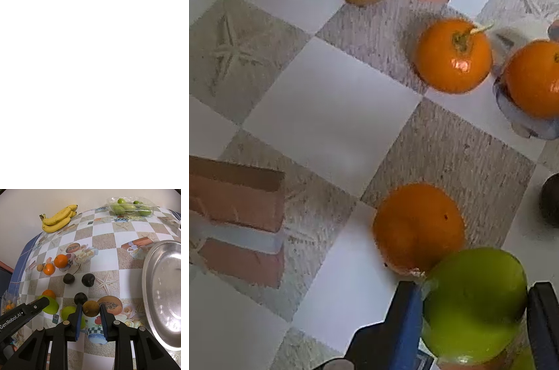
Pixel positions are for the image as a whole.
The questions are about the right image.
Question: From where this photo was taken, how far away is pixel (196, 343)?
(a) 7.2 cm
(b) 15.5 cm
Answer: b

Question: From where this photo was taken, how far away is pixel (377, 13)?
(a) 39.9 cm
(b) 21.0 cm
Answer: b

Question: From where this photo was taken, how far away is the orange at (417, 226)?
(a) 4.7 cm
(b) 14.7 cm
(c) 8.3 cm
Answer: b

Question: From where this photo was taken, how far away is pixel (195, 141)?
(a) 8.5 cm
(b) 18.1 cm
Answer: b

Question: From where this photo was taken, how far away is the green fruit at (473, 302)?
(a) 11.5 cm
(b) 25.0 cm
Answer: a

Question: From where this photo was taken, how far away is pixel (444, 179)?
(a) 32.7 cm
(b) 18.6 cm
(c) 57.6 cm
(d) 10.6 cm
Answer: b

